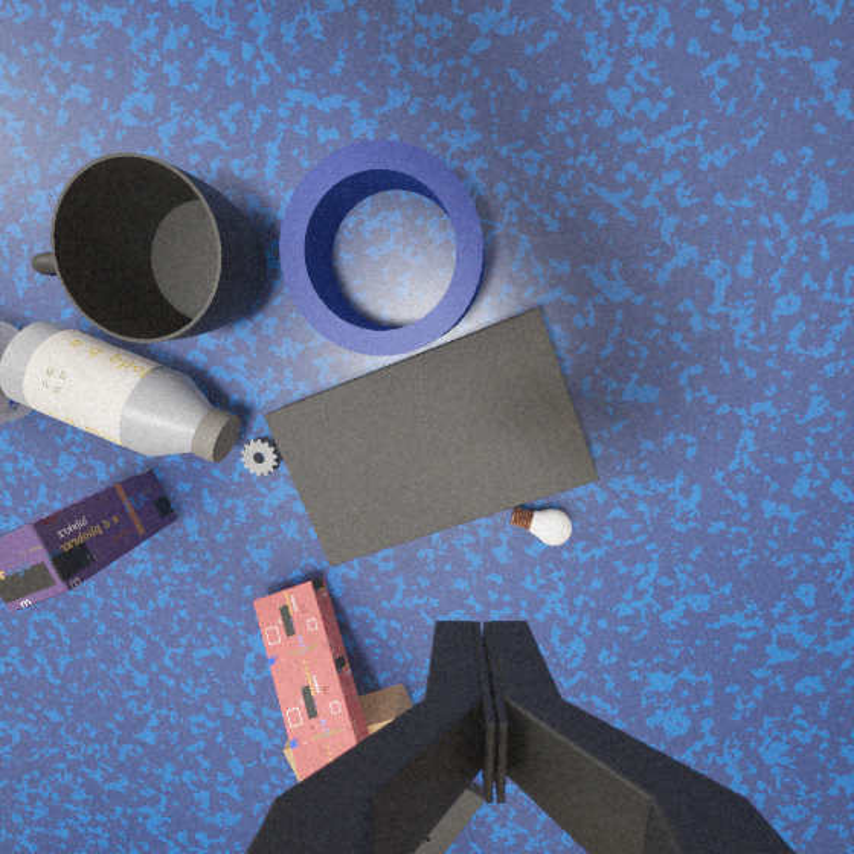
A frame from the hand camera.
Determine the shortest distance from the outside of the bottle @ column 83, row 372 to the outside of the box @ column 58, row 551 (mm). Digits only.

23

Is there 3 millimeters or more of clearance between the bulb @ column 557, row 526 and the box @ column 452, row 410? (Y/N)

Y

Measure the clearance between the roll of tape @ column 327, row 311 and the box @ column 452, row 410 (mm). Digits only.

3

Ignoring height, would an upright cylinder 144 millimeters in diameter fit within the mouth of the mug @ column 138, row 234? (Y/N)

N

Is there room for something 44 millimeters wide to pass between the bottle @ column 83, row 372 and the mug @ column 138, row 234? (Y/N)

N

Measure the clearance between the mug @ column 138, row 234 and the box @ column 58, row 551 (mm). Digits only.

96

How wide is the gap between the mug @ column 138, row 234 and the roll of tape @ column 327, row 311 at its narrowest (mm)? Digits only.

20

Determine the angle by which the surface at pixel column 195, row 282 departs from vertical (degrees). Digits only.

90

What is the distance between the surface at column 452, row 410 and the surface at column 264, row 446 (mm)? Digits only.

120

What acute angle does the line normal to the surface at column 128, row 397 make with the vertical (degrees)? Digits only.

25

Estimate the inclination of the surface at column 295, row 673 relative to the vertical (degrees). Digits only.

70

